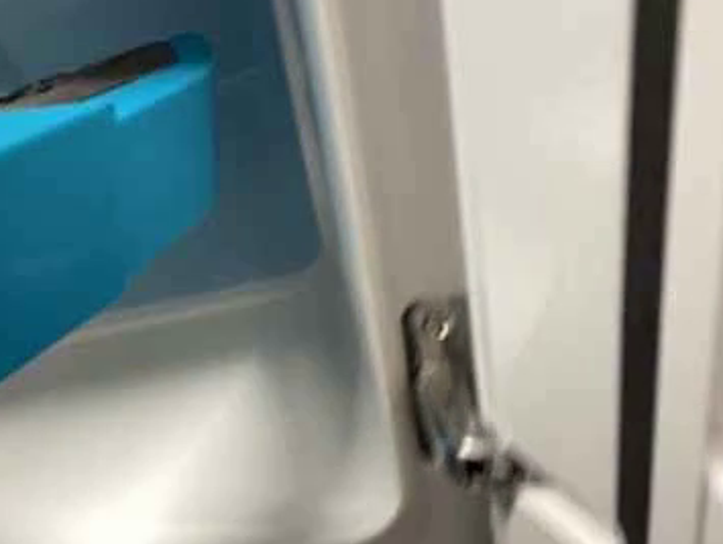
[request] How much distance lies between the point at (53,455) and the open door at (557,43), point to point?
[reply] About 14.5 cm
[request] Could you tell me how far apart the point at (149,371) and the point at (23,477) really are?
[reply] About 3.7 cm
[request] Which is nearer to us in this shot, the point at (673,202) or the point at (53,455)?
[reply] The point at (673,202)
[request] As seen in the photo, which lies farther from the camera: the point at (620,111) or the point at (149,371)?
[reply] The point at (149,371)
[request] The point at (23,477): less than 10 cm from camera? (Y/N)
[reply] N
